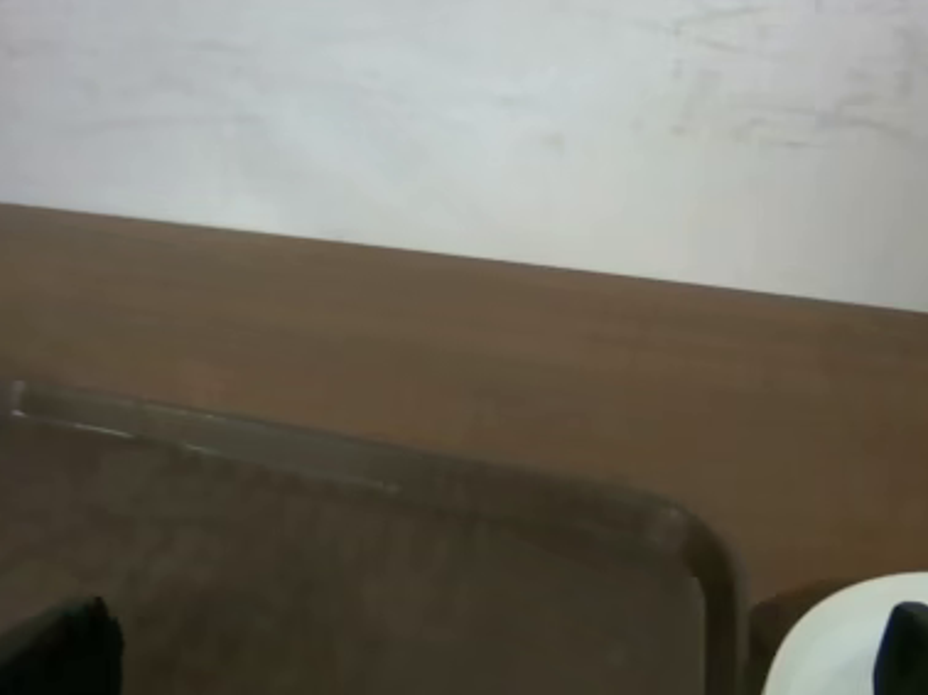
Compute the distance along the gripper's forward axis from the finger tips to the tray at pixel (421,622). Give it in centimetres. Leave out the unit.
16.4
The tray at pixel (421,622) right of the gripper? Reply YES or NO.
NO.
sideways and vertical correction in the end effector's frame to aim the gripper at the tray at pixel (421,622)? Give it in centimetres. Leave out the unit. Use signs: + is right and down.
(-2.9, 15.3)
